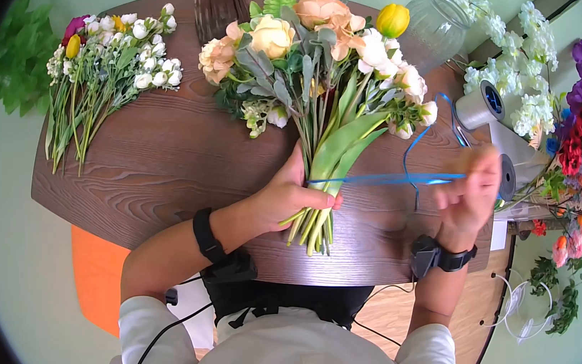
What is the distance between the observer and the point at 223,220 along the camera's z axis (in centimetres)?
24.7

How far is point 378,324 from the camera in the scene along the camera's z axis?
0.992 metres

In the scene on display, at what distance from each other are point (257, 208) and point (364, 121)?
0.494ft

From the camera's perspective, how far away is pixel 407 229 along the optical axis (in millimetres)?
325

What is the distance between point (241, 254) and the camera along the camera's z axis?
0.881 ft

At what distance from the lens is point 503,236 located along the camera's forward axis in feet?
3.055

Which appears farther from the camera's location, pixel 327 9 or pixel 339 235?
pixel 339 235

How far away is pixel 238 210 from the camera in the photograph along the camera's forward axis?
25.2 cm

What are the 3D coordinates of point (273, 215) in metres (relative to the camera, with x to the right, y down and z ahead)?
(-0.020, 0.038, 0.248)

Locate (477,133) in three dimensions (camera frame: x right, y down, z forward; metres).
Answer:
(0.432, -0.110, 0.365)

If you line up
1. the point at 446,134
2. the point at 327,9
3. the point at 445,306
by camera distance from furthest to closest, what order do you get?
the point at 446,134 → the point at 445,306 → the point at 327,9

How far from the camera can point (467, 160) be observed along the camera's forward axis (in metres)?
0.149

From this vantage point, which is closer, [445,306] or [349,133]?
[349,133]

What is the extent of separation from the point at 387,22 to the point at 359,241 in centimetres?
30.2

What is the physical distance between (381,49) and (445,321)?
0.418m

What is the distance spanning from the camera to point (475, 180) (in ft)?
0.472

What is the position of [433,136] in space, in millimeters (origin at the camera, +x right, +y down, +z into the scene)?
(272, -85, 351)

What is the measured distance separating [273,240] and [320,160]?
5.39 inches

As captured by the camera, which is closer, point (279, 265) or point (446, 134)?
point (279, 265)

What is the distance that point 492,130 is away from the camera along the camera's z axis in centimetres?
55.3

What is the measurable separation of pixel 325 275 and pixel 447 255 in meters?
0.181

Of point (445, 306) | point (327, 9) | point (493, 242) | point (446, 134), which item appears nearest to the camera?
point (327, 9)

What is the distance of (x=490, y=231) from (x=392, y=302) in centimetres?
87.5
